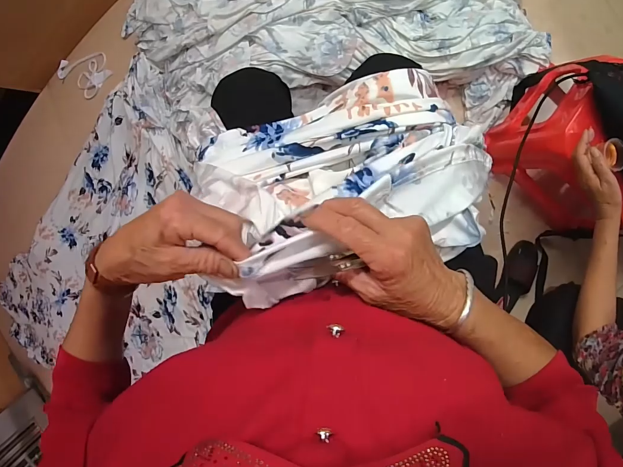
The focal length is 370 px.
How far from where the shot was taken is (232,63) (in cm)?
66.3

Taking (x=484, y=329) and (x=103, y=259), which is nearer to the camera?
(x=103, y=259)

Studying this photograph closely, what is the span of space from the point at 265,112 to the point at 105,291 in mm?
278

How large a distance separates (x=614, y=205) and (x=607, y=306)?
15.3 cm

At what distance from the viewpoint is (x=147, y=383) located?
208 mm

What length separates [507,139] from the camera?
0.658m

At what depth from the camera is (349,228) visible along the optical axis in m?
0.251

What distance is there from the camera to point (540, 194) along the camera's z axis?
66.3 centimetres

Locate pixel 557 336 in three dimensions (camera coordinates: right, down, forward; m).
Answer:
(0.389, 0.172, 0.475)

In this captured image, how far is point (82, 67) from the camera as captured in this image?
86.1 cm

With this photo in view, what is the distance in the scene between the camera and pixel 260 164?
1.234 ft

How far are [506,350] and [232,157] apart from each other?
13.21 inches

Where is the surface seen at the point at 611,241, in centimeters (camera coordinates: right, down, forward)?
(43.0, 1.3, 39.8)

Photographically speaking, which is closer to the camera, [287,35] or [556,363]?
[556,363]

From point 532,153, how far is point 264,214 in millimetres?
542

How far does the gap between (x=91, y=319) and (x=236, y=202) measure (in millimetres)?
185

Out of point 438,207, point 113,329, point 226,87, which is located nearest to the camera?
point 113,329

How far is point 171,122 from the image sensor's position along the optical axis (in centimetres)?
76.6

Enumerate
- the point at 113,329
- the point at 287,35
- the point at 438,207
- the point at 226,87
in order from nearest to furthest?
the point at 113,329, the point at 438,207, the point at 226,87, the point at 287,35

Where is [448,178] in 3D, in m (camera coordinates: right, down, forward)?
(0.135, -0.055, 0.344)

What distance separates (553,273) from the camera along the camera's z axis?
766mm

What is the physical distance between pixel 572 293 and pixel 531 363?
0.319 m
